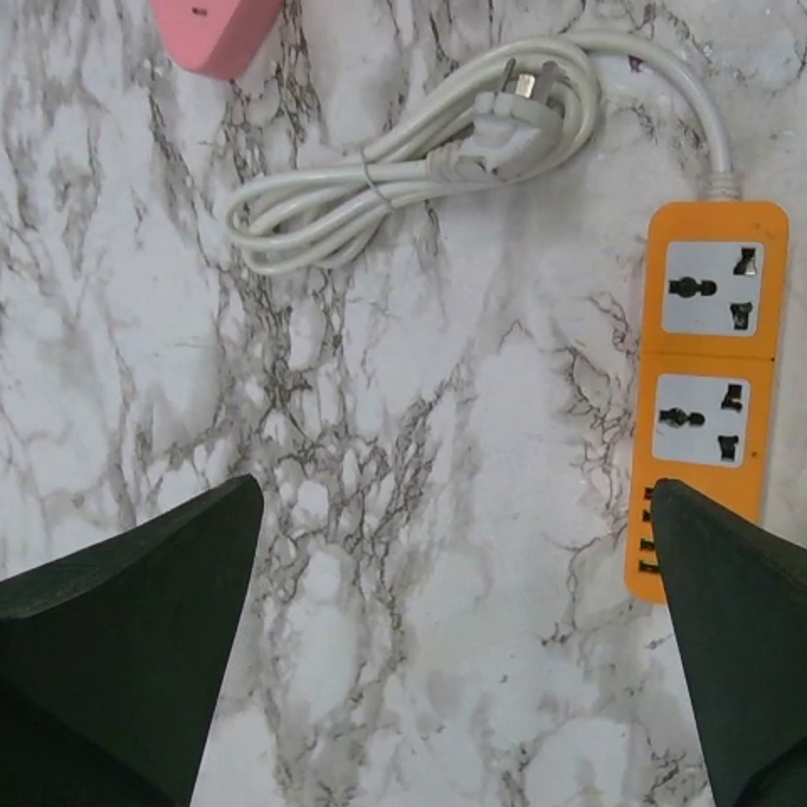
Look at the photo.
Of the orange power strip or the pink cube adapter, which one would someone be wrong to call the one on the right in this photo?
The pink cube adapter

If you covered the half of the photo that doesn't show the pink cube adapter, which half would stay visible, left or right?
Left

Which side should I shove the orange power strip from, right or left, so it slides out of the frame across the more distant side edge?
Right

